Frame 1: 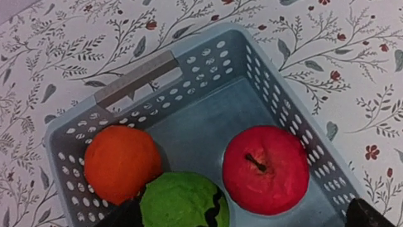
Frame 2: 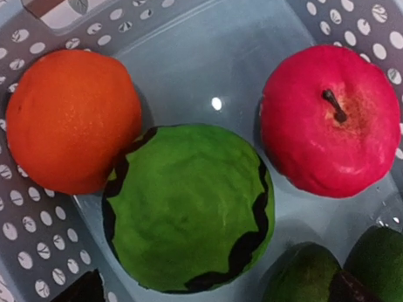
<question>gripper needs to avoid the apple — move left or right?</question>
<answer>left</answer>
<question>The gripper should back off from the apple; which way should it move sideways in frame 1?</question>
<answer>left</answer>
